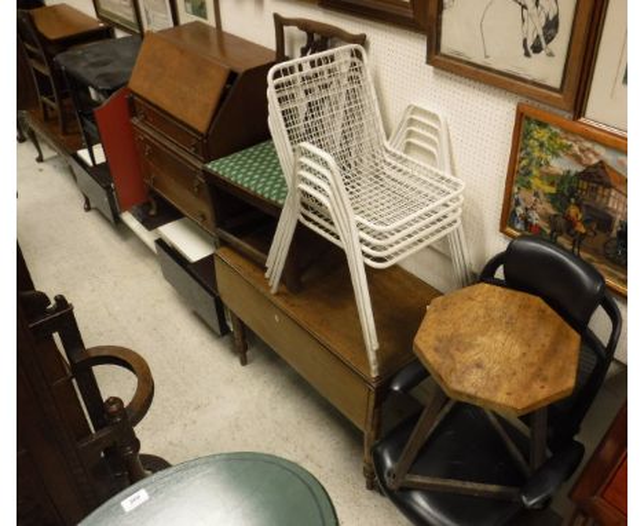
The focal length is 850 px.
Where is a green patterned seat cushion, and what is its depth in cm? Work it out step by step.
Position in the image: (253, 171)
Endpoints: (211, 161), (288, 189)
Size in the image = sqrt((288 - 211)^2 + (189 - 161)^2) = 82 px
Real size: about 38.0 cm
Depth = focal length * real size / size in the image = 850 * 38.0 / 82 = 393.9 cm
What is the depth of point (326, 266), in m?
4.080
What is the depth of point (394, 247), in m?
3.296
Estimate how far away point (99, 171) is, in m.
5.411
